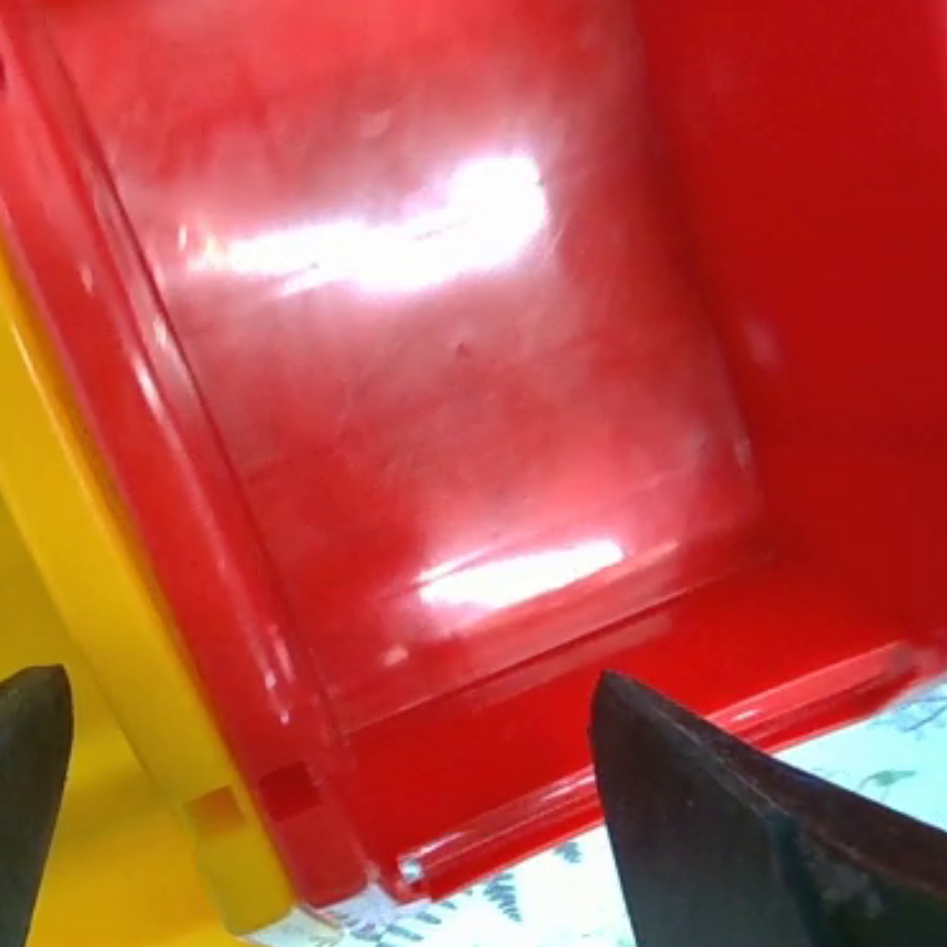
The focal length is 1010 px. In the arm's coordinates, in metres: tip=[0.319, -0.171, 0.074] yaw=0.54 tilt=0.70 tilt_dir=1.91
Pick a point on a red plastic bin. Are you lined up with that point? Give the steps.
Red plastic bin: at (567, 317)
Where the gripper would land if it went straight down: (330, 696)
Gap right in the picture ≈ 0.054 m
Gap up in the picture ≈ 0.059 m
Picture right, in the arm's axes = (cos(yaw), sin(yaw)) = (cos(0.54), sin(0.54)) = (0.858, 0.514)
Picture up, in the arm's axes = (-sin(yaw), cos(yaw)) = (-0.514, 0.858)
Move = gap right × picture right + gap up × picture up = 0.054 × (0.858, 0.514) + 0.059 × (-0.514, 0.858) = (0.016, 0.078) m
Goal = tip + move = (0.319, -0.171) + (0.016, 0.078) = (0.335, -0.093) m
Length of the move = √(0.016² + 0.078²) = 0.080 m
Lined up (within 0.02 m)? 0.080 ≥ 0.02, so no
